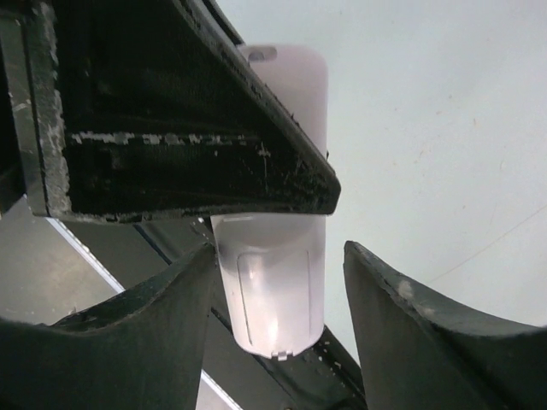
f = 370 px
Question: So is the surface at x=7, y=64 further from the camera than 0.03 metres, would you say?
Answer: Yes

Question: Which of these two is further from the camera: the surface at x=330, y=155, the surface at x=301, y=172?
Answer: The surface at x=330, y=155

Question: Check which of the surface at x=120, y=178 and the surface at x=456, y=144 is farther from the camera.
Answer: The surface at x=456, y=144

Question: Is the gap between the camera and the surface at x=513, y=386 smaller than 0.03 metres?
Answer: No

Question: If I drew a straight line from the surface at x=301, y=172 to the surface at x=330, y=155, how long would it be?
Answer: About 0.258 metres

